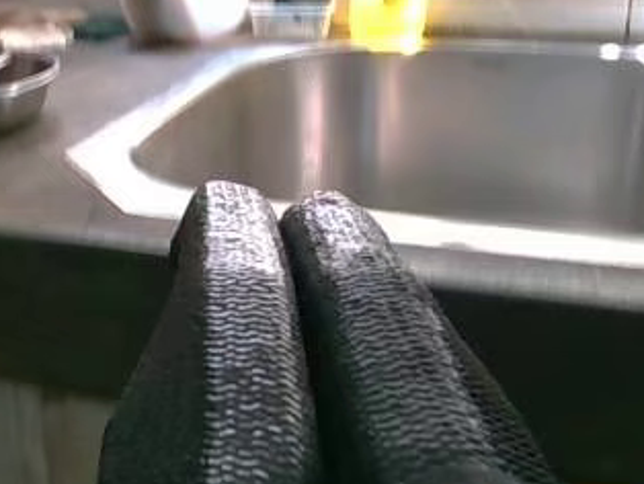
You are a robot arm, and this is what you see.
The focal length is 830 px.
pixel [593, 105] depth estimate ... 0.77 metres
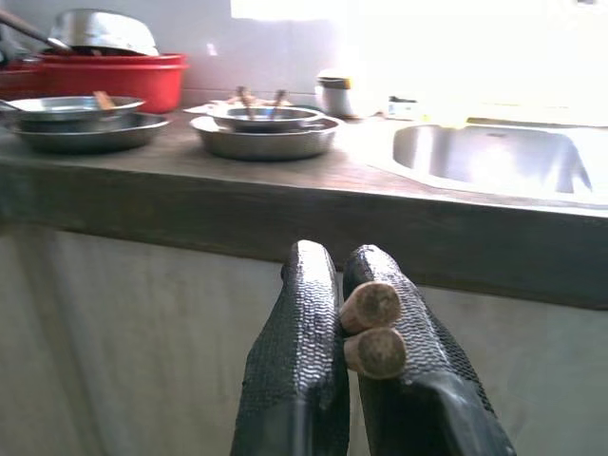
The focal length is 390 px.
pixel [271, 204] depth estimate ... 0.36 metres
